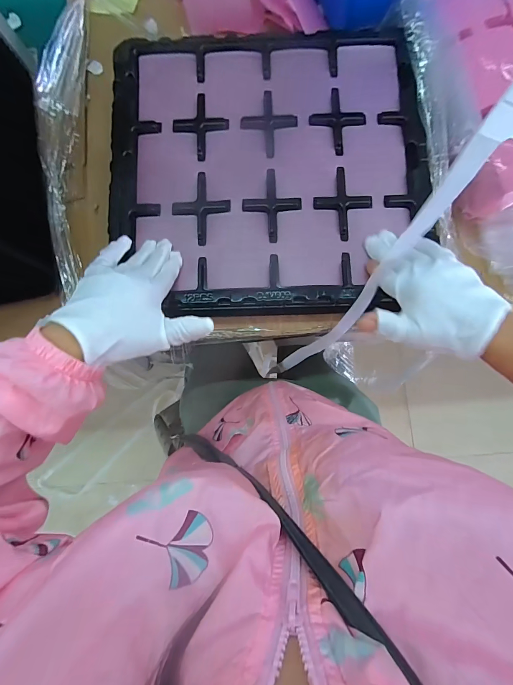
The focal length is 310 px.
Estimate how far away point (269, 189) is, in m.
0.35
